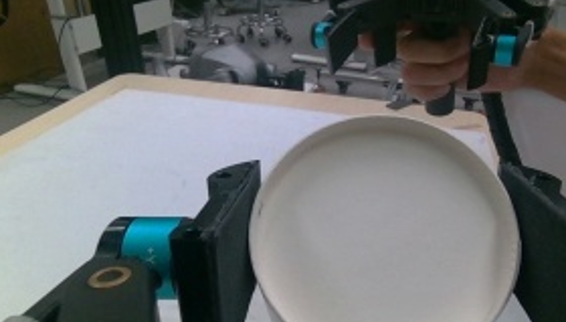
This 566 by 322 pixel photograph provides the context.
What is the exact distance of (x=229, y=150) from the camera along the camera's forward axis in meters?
0.496

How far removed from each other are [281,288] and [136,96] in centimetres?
61.0

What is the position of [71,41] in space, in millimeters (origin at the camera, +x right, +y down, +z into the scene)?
(-931, -528, 2130)

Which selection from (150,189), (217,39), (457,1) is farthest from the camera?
(217,39)

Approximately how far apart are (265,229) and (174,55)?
2.709 metres

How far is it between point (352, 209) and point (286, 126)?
0.479m

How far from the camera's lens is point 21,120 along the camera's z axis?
2.077 m

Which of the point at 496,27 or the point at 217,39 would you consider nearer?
the point at 496,27

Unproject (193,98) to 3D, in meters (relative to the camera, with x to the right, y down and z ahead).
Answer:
(-0.121, -0.086, 0.635)

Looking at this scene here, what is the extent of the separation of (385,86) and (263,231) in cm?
240.1

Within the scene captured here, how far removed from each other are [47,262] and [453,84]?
0.325 meters

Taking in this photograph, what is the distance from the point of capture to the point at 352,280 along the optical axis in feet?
0.244

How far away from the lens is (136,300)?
6.3 centimetres

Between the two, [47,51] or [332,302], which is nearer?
[332,302]

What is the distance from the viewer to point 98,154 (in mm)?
490

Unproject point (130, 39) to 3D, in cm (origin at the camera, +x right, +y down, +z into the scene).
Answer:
(-44.4, -35.6, 138.9)

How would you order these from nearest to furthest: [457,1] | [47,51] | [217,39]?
[457,1]
[47,51]
[217,39]

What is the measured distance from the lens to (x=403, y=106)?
2.104ft

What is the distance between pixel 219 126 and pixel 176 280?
485 millimetres

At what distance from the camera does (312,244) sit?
0.258 feet

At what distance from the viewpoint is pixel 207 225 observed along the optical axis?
0.076 metres

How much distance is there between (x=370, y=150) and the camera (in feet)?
0.278

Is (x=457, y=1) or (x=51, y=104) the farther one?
(x=51, y=104)
